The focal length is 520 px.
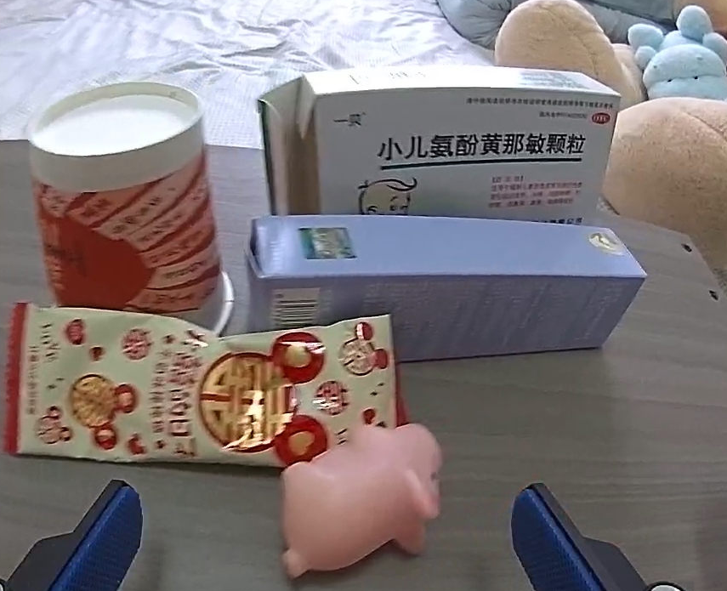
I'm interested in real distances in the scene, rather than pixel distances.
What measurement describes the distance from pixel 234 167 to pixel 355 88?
12.2cm

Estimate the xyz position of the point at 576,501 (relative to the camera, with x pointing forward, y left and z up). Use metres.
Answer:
(0.159, -0.075, -0.069)

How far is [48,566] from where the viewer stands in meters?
0.071

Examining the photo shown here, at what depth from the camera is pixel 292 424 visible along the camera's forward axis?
0.476ft

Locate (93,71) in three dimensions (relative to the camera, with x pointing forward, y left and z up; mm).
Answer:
(577, 348, 307)

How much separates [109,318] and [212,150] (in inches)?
6.29

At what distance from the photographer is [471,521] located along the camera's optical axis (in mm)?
149

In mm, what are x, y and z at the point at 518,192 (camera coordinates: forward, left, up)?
(200, -62, 42)

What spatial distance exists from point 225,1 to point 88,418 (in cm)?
100.7

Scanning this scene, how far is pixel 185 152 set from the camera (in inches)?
5.30

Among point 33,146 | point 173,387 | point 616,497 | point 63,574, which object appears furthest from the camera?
point 616,497

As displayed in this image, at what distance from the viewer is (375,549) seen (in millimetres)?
137

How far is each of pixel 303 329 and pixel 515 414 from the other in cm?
8.5

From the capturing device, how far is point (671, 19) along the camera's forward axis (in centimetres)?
83.7

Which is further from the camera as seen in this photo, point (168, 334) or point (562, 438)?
point (562, 438)

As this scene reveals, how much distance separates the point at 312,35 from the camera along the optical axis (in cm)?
78.2

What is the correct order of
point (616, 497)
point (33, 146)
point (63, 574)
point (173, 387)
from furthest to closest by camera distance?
1. point (616, 497)
2. point (173, 387)
3. point (33, 146)
4. point (63, 574)

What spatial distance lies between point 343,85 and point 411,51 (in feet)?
2.425

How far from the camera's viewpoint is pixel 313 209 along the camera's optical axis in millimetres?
185

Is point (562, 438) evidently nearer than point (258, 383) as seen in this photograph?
No

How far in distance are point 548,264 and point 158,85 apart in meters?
0.146

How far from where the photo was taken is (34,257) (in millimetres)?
196
